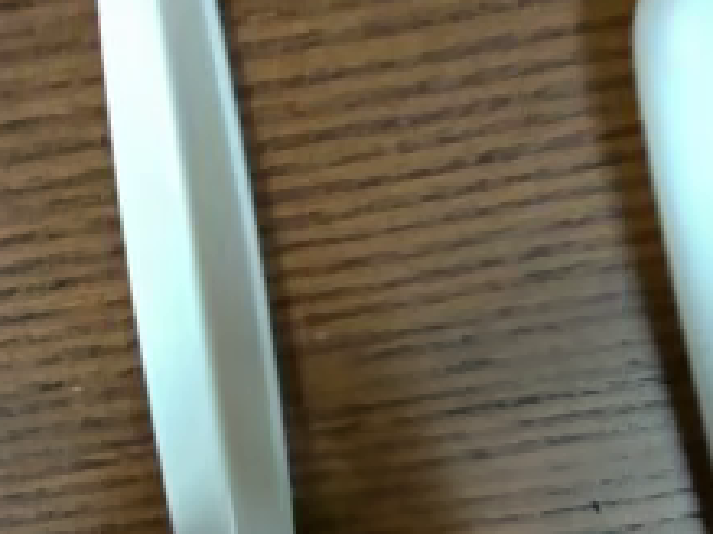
**Distance of point [213, 483] from the lens, in millimeters? A rough figure will do. Leave out the unit.**
93

**From where this photo was taken, how far away is point [239, 206], in millimeters? A rough figure will do. Leave out the unit.**
87

**Checking: how far is point [708, 284] from my camera right now, in millimeters? A rough figure will do. Leave out the unit.**
88

**How far is point [294, 346] from where the picture was taken, in millimeters? A rough figure will do. Leave out the unit.**
93

**Give the depth of point [37, 431] relative to the camera. Use millimeters. A rough figure will do. Leave out the unit.**
93

**If I'm looking through this camera, how far away is point [30, 180], in millimeters? A rough figure will do. Leave out the unit.**
86

**What's the straight distance from point [213, 483] over to point [239, 206], in millimeters? A rough figure will do. Leave out the unit.**
25

**Depth of point [76, 138] from the viewer, in millimeters? A rough figure will do. Leave out the unit.**
85

